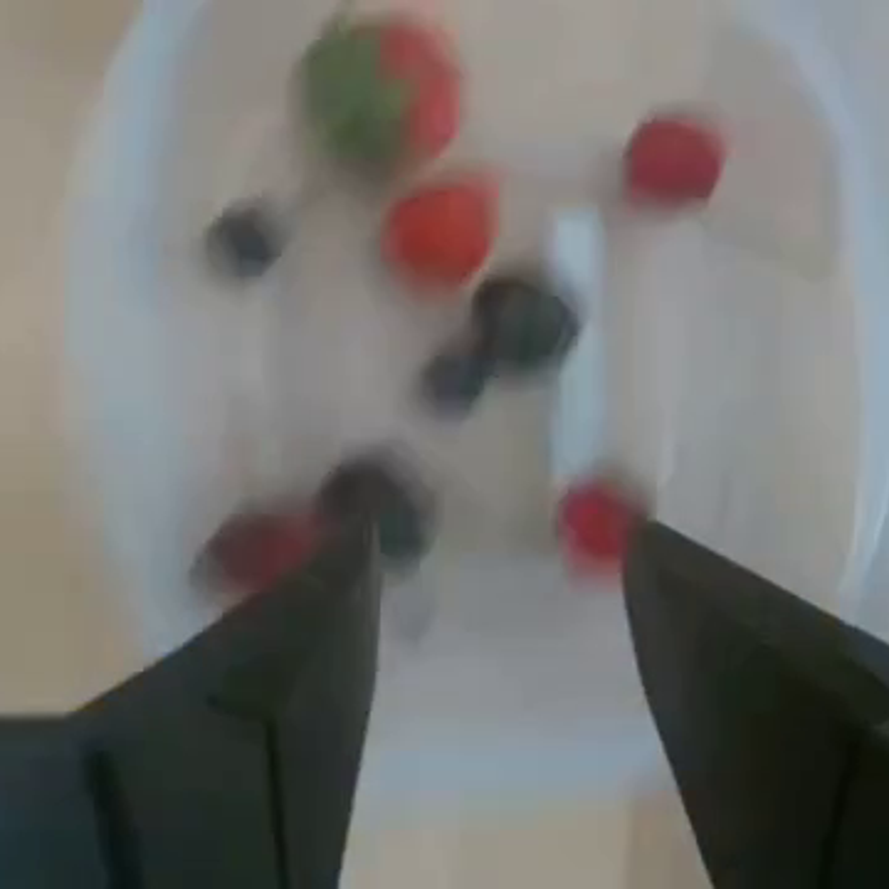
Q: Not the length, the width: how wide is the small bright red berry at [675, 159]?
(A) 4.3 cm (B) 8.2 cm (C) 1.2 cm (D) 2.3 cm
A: (D) 2.3 cm
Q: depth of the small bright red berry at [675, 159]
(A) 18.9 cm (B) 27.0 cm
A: (A) 18.9 cm
